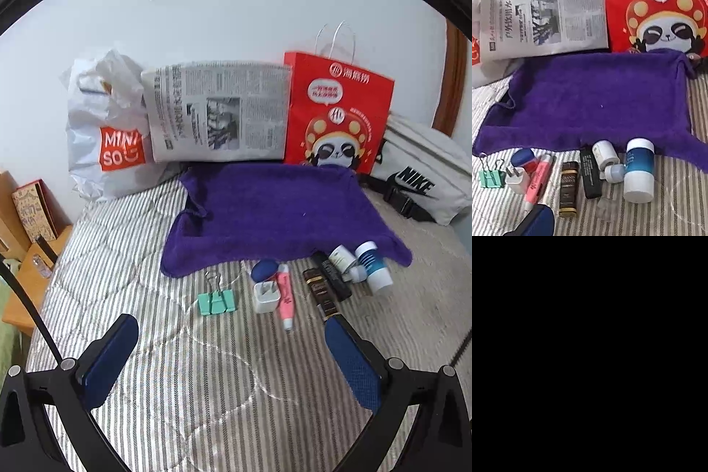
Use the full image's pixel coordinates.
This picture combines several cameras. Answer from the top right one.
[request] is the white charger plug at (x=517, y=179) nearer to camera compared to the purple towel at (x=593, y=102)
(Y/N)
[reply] Y
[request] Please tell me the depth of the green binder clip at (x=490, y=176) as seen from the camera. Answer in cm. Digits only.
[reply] 34.4
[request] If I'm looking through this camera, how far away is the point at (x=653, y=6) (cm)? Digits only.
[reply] 39.5
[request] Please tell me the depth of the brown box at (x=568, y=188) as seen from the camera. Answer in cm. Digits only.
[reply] 30.5
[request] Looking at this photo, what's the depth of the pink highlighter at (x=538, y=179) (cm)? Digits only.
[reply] 32.4
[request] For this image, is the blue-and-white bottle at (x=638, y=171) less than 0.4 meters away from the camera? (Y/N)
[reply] Y
